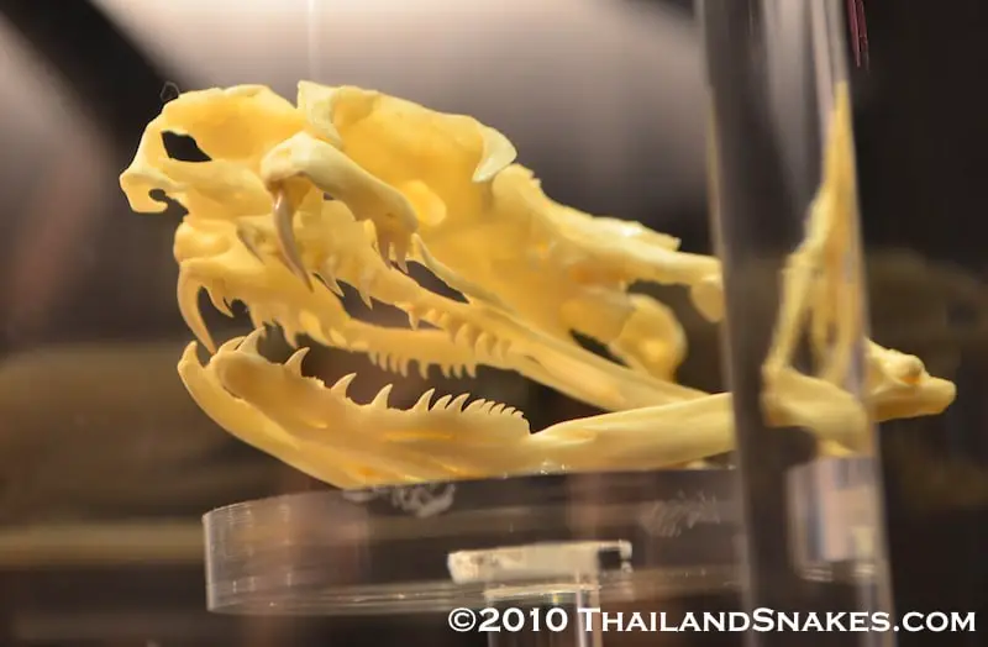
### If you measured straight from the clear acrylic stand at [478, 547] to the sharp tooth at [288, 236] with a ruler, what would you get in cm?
3.8cm

